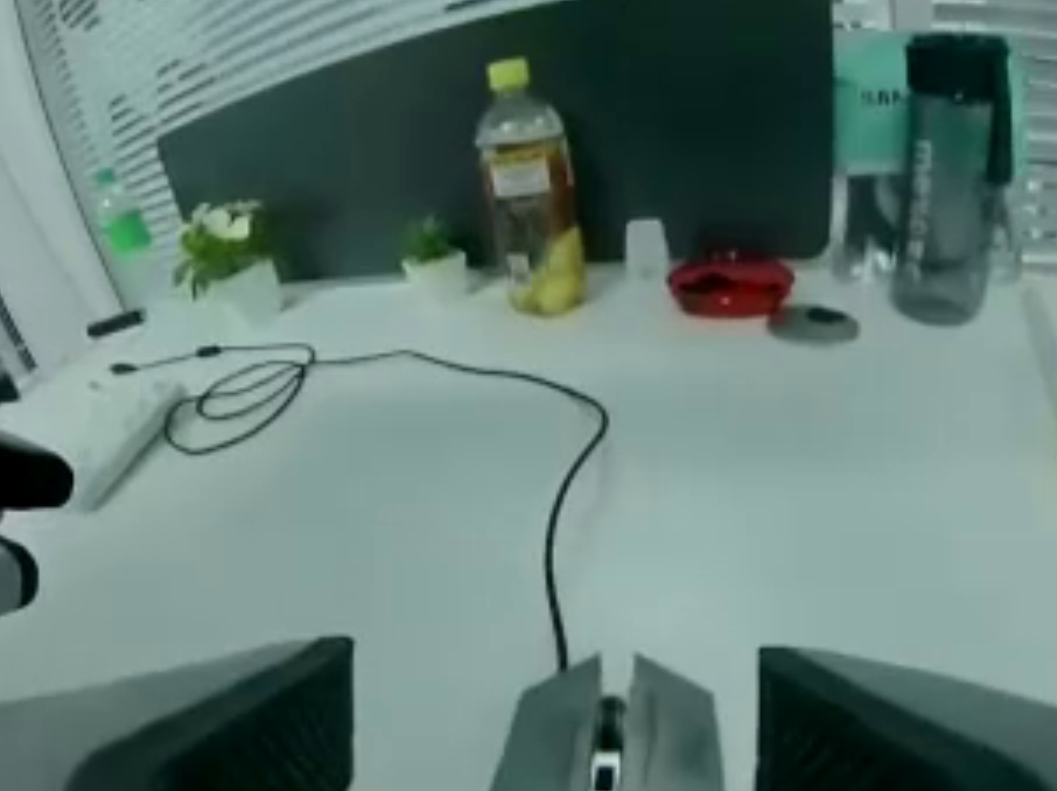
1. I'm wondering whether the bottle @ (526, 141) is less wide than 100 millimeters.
yes
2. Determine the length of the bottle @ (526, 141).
199 millimeters
